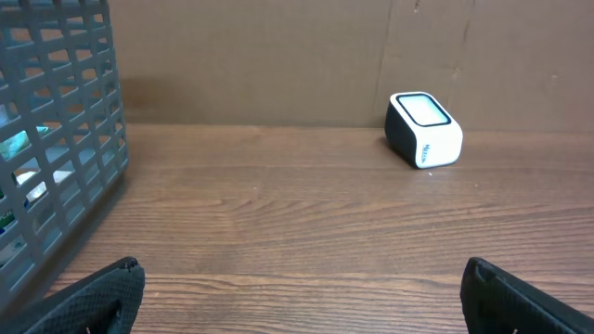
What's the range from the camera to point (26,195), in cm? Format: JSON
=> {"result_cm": 23.0}
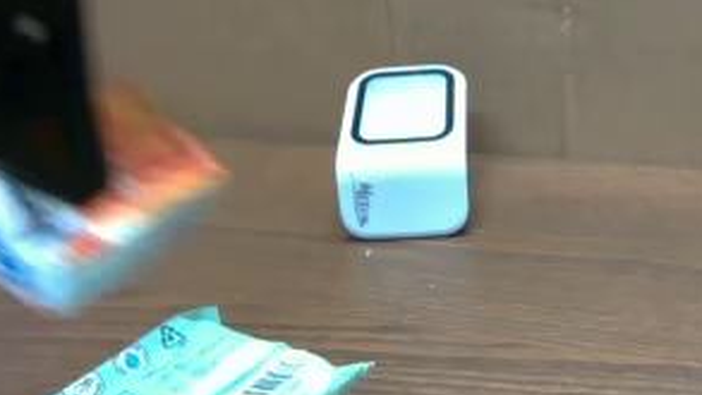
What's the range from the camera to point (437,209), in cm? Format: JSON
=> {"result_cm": 52.6}
